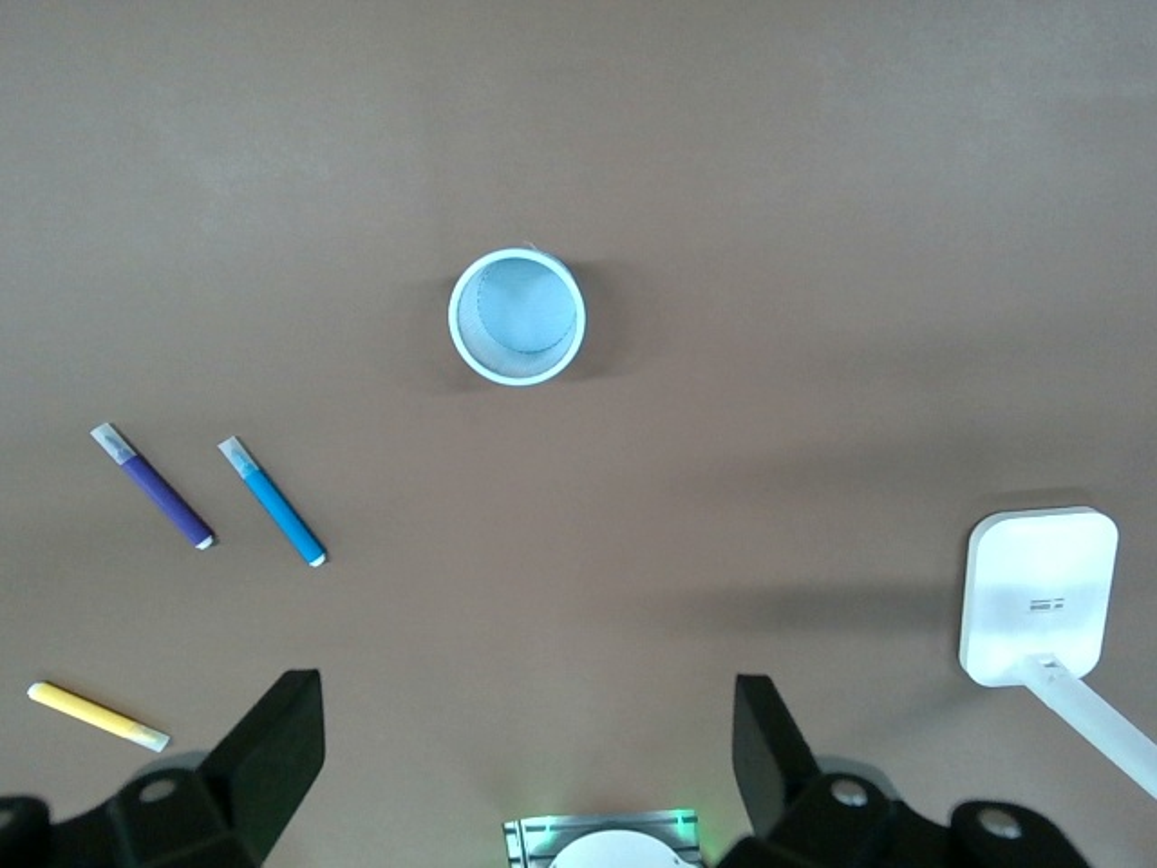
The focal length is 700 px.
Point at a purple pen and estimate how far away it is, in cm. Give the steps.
Location: (105, 434)
Endpoints: (98, 426), (210, 545)
Apparent size = √((210 − 98)² + (545 − 426)²) = 163 px
Physical size ≈ 13.4 cm
Depth = focal length × physical size / apparent size = 700 × 13.4 / 163 = 57.5 cm
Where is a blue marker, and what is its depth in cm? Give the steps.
Location: (243, 462)
Endpoints: (225, 441), (322, 563)
Apparent size = √((322 − 225)² + (563 − 441)²) = 156 px
Physical size ≈ 13.3 cm
Depth = focal length × physical size / apparent size = 700 × 13.3 / 156 = 59.7 cm
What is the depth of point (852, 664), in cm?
65.0
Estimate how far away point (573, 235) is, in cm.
54.0
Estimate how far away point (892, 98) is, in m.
0.509
